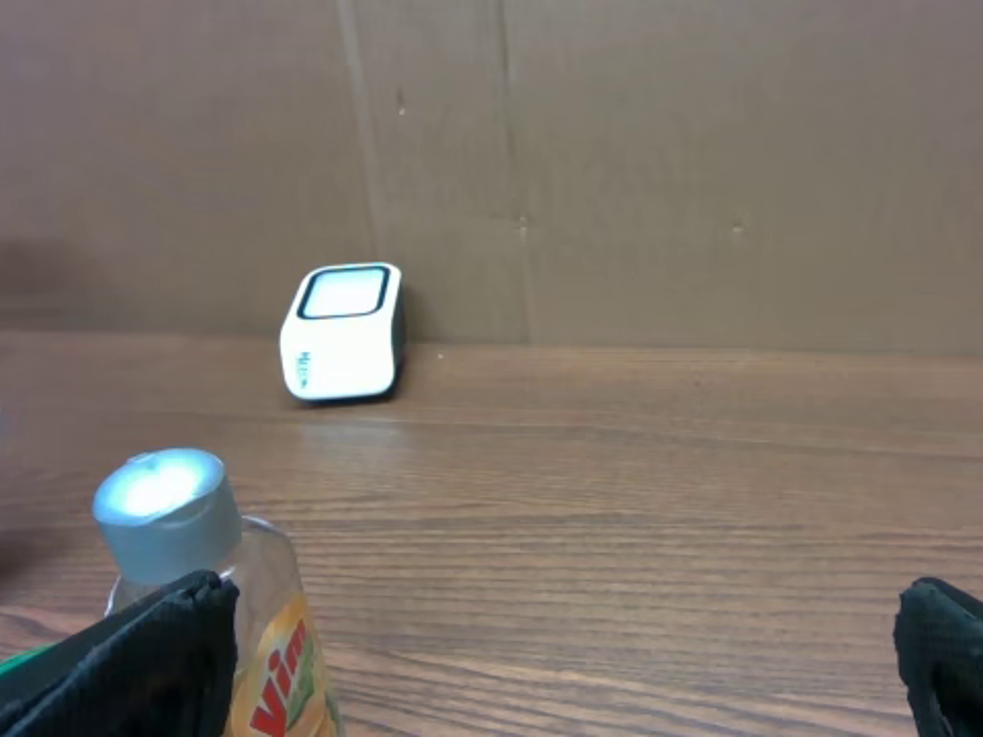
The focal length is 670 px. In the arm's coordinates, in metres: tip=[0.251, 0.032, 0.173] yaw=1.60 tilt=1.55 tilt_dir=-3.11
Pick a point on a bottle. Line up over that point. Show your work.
Bottle: pixel (173, 525)
Where the gripper would land: below the picture
Gap right in the picture ~ -0.104 m
Gap up in the picture ~ 0.062 m
Picture right, in the arm's axes = (cos(yaw), sin(yaw)) = (cos(1.60), sin(1.60)) = (-0.029, 1.000)
Picture up, in the arm's axes = (-sin(yaw), cos(yaw)) = (-1.000, -0.029)
Move = gap right * picture right + gap up * picture up = -0.104 * (-0.029, 1.000) + 0.062 * (-1.000, -0.029) = (-0.059, -0.106) m
Goal = tip + move = (0.251, 0.032) + (-0.059, -0.106) = (0.192, -0.074) m
Distance to move = sqrt((-0.059)**2 + (-0.106)**2) = 0.121 m
Lined up to begin with (within 0.02 m)? 0.121 >= 0.02, so no
